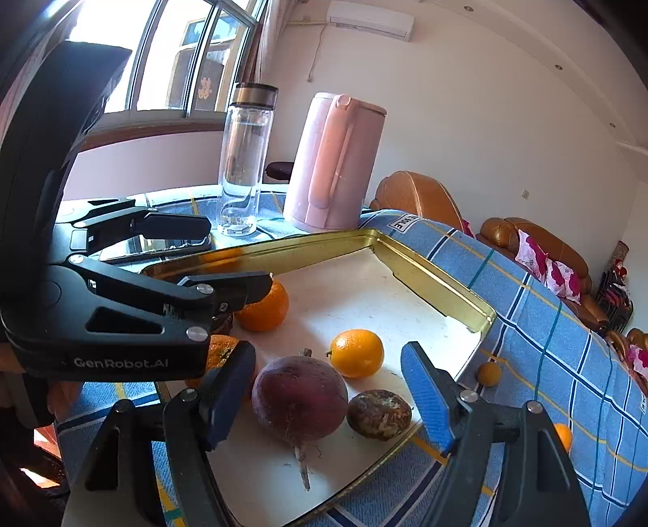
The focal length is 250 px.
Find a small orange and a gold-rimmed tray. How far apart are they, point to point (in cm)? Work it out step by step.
Small orange: at (357, 353), depth ≈ 16.5 cm
Gold-rimmed tray: at (438, 284), depth ≈ 27.6 cm
Gap across the image ≈ 12.0 cm
Depth gap = 27.6 - 16.5 = 11.1 cm
Total distance = sqrt(gap across the image^2 + depth gap^2) = sqrt(12.0^2 + 11.1^2) = 16.3 cm
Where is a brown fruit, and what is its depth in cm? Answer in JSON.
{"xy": [379, 414], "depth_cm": 12.2}
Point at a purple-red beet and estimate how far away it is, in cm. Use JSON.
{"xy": [300, 399], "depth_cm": 9.5}
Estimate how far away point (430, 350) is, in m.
0.220
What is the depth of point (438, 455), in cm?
13.3
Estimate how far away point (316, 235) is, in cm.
26.6
